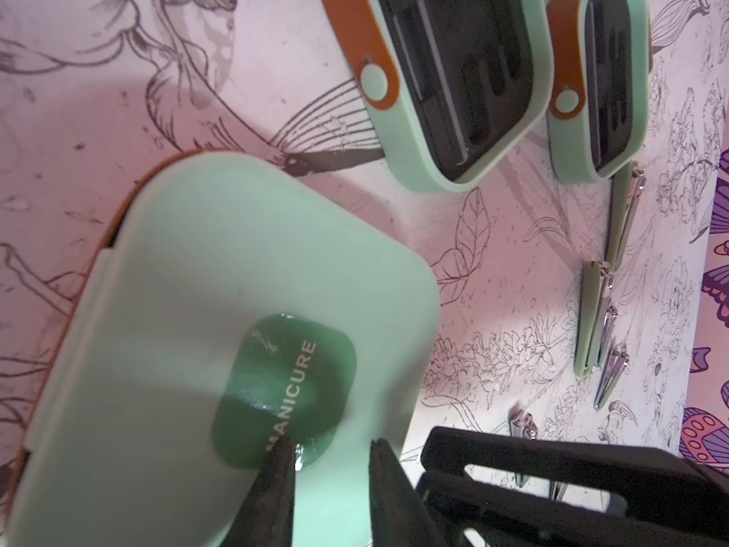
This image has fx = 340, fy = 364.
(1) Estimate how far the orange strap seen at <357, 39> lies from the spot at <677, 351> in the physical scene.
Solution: roughly 587 millimetres
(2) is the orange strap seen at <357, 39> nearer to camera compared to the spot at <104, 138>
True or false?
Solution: false
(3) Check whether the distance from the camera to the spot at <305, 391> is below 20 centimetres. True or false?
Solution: true
